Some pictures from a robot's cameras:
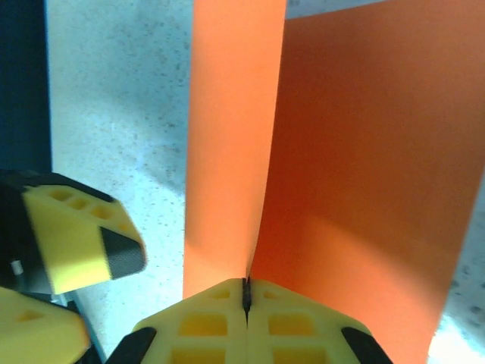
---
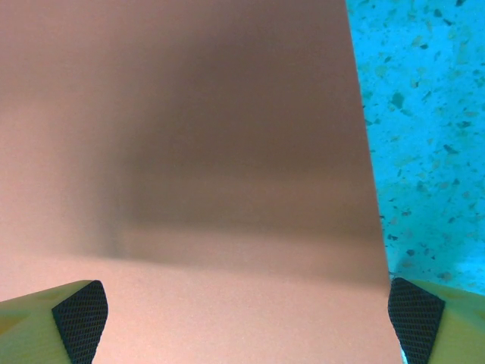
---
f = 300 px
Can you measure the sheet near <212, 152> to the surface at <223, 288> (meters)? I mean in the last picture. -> 0.049 metres.
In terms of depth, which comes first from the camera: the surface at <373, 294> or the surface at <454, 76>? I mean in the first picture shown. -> The surface at <454, 76>.
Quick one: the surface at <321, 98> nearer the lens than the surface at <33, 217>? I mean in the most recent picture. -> Yes.
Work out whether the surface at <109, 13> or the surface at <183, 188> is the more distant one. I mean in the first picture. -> The surface at <109, 13>.
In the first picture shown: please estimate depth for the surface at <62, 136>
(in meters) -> 0.480 metres.
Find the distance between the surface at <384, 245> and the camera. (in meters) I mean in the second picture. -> 0.094 metres.
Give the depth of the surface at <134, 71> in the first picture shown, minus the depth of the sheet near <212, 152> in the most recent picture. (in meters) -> 0.151 metres.
